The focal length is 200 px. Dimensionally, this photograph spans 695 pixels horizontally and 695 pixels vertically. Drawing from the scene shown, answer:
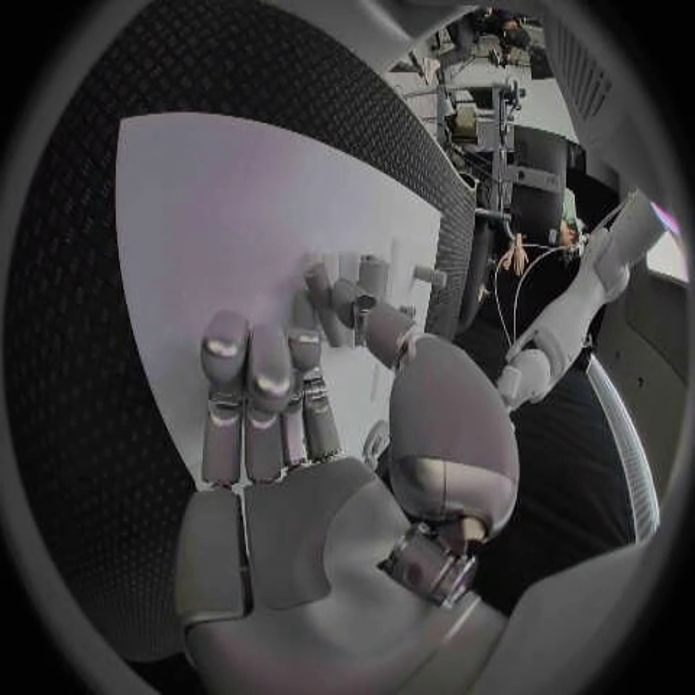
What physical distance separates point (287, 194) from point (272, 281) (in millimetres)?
46

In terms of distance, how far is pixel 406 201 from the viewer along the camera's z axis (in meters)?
0.200

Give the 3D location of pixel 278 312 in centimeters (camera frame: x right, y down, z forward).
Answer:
(-4.4, -1.9, 12.7)

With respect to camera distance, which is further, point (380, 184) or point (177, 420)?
point (380, 184)

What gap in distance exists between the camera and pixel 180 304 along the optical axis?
80mm

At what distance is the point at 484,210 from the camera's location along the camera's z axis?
81.3 centimetres

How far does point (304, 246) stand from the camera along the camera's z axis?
127 millimetres

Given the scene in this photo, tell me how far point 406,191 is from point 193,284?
224mm

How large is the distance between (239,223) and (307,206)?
4.8cm

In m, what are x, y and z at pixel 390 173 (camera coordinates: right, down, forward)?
(0.050, -0.146, 0.170)

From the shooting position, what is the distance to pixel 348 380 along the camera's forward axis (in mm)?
211

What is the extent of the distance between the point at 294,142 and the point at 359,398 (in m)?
0.222

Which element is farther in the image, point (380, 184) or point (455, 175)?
point (455, 175)

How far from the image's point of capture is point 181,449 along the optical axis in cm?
9.5

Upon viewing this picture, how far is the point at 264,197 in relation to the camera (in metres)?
0.097

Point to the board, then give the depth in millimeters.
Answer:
[217, 204], 80 millimeters

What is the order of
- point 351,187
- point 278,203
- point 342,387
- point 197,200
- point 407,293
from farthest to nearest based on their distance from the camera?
point 407,293 → point 342,387 → point 351,187 → point 278,203 → point 197,200

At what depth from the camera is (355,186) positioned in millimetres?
142
